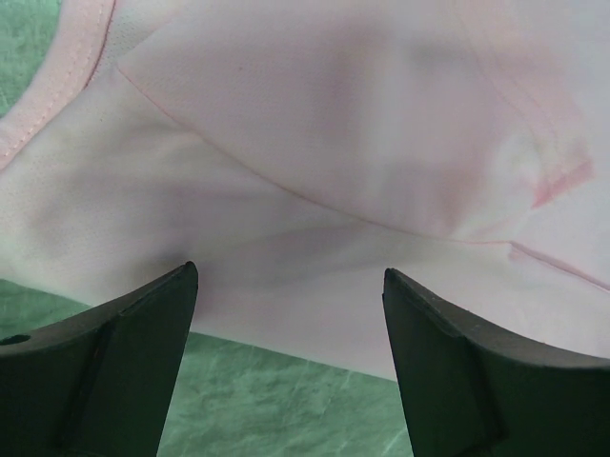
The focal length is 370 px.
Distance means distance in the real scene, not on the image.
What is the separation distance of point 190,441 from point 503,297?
0.639 ft

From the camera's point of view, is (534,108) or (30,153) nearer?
(30,153)

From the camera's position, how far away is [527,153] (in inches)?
6.87

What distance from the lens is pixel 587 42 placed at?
0.517 feet

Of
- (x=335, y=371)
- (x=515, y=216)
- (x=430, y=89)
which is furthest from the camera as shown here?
(x=335, y=371)

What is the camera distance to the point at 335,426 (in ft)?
0.75

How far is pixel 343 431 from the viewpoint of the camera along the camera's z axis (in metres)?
0.23

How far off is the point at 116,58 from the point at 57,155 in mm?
39

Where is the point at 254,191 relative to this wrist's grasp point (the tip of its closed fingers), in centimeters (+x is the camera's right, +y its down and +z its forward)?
(-1.4, -3.3, 0.0)

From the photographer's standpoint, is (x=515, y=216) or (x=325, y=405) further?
(x=325, y=405)

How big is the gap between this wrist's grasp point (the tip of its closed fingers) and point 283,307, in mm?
34

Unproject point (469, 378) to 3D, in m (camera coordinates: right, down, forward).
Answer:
(0.032, 0.029, 0.072)

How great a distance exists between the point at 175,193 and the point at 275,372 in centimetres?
11.0

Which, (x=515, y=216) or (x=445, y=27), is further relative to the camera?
(x=515, y=216)

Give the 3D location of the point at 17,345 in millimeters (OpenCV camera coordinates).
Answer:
(-54, 22, 70)

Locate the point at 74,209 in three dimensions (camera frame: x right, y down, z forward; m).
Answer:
(-0.083, -0.008, 0.133)

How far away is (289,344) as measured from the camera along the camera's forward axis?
189mm

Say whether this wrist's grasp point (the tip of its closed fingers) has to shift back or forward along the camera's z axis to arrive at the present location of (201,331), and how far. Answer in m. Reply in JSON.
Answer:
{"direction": "forward", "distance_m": 0.021}

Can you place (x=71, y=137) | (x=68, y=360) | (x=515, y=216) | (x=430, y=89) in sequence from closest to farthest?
1. (x=68, y=360)
2. (x=71, y=137)
3. (x=430, y=89)
4. (x=515, y=216)

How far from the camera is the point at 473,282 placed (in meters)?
0.20

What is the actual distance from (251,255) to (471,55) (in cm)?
12.2

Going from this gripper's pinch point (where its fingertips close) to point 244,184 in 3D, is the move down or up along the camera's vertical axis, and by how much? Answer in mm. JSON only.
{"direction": "up", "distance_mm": 36}

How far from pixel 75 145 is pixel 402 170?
0.411ft

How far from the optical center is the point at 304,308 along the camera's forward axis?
0.598ft

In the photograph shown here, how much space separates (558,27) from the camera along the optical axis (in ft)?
0.50

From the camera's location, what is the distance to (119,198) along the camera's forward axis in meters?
0.14

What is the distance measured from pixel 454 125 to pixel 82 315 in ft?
0.50
